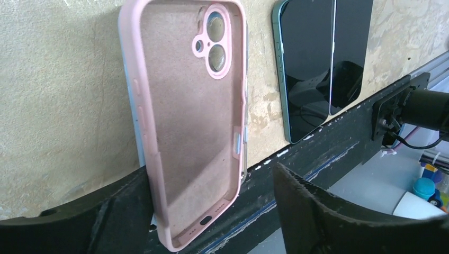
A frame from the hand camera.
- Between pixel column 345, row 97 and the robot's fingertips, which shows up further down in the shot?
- The robot's fingertips are further down in the shot.
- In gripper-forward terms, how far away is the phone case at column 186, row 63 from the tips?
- 1.1in forward.
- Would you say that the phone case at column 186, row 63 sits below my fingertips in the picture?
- No.
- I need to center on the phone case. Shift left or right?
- My answer: left.
